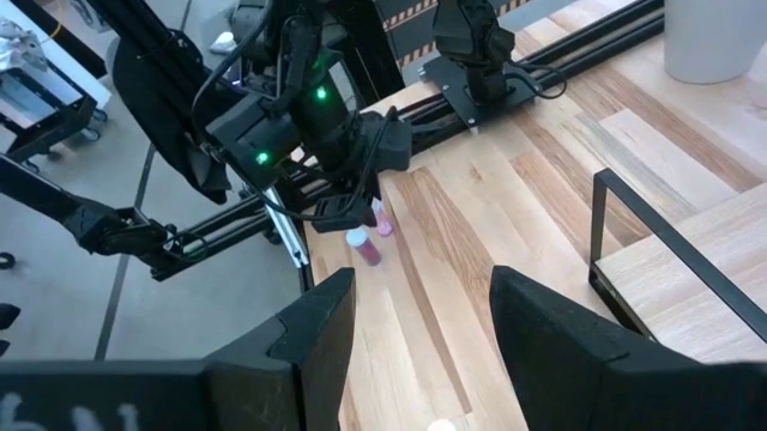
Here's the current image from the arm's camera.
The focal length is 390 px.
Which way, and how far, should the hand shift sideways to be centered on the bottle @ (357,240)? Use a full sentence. Seen from the wrist camera, the bottle @ (357,240) is offset from the fingertips by 53 millimeters left.
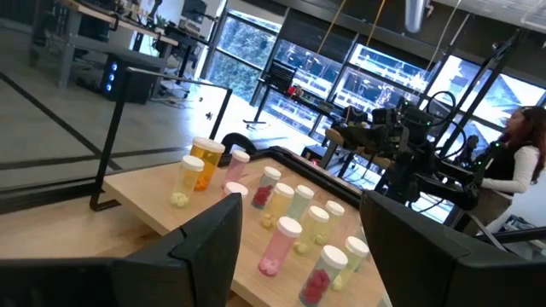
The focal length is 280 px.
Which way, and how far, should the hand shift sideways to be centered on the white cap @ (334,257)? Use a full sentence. Seen from the wrist camera, the white cap @ (334,257) is offset from the fingertips by 48 millimeters right.
